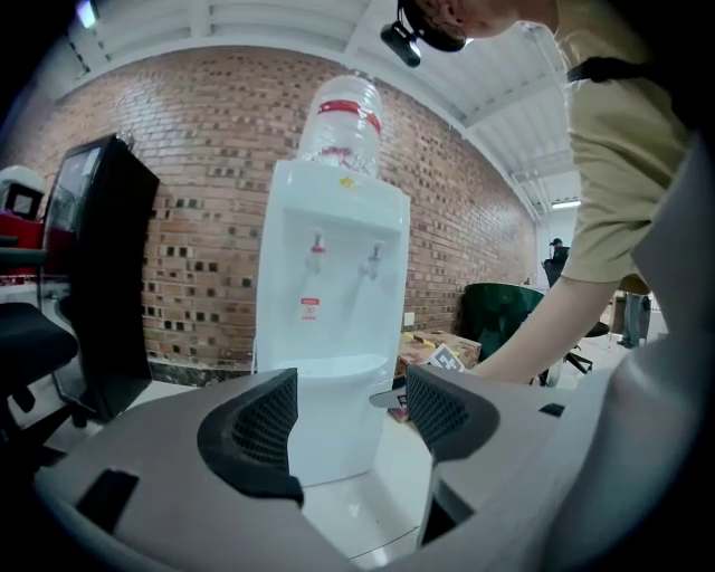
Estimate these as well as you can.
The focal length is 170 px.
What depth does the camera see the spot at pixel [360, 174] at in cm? Approx. 30.3 cm.
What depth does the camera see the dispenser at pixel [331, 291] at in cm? Approx. 31.8 cm.
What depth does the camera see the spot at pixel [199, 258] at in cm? Approx. 60.9 cm.
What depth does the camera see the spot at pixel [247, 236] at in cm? Approx. 69.9 cm.
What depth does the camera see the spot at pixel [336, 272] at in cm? Approx. 31.5 cm.
